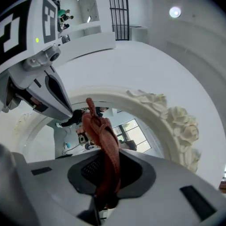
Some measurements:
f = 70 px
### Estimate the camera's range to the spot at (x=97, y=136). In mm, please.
99

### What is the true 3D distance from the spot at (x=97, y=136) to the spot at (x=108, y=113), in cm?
677.0

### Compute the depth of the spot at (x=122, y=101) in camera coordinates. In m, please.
0.184

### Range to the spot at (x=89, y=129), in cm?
10.7

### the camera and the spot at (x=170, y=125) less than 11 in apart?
yep

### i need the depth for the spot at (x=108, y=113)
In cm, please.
685.1

